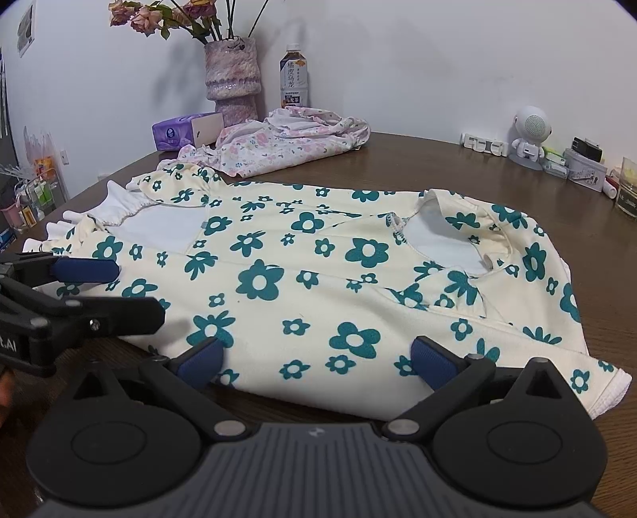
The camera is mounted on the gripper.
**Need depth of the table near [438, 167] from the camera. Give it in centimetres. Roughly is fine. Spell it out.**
forty-two centimetres

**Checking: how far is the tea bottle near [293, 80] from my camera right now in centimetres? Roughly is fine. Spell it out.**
fifty-five centimetres

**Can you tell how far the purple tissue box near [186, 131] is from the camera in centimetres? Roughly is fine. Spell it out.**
fifty centimetres

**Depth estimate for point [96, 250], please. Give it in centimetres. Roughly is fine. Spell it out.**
twenty-two centimetres

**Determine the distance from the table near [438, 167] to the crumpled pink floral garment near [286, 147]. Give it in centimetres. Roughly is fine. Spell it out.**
twenty-four centimetres

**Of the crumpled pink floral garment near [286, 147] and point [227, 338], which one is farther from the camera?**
the crumpled pink floral garment near [286, 147]

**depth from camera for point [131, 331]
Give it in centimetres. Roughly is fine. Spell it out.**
twelve centimetres

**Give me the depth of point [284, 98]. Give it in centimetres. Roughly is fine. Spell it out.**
fifty-eight centimetres

